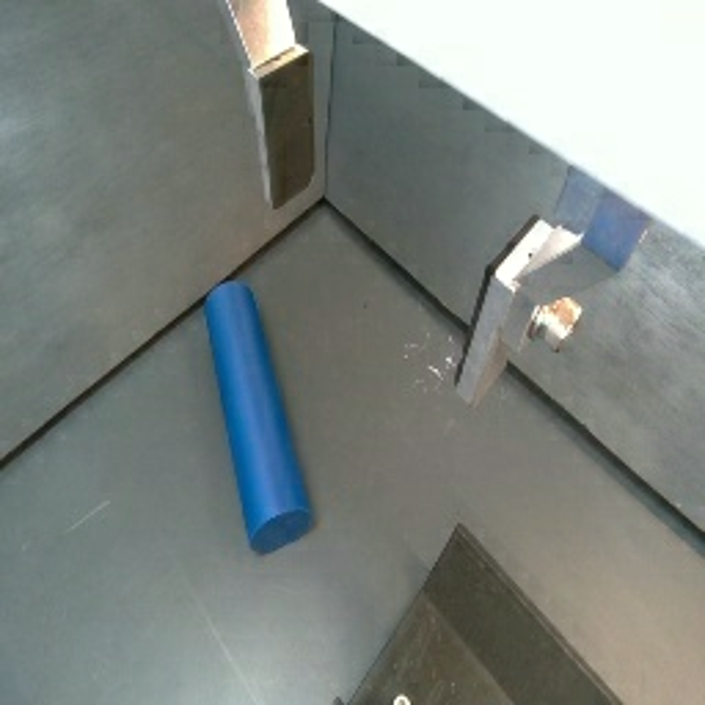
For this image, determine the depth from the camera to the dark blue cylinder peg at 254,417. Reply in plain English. That's 11.0 inches.
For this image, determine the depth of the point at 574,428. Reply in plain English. That's 12.6 inches.
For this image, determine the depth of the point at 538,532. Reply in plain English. That's 11.2 inches.
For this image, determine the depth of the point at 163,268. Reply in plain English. That's 13.8 inches.
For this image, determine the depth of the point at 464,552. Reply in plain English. That's 9.7 inches.
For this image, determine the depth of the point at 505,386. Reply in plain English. That's 13.2 inches.
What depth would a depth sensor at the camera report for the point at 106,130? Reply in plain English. Its depth is about 12.7 inches.
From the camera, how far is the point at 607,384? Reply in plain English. The camera is 11.9 inches from the point at 607,384.
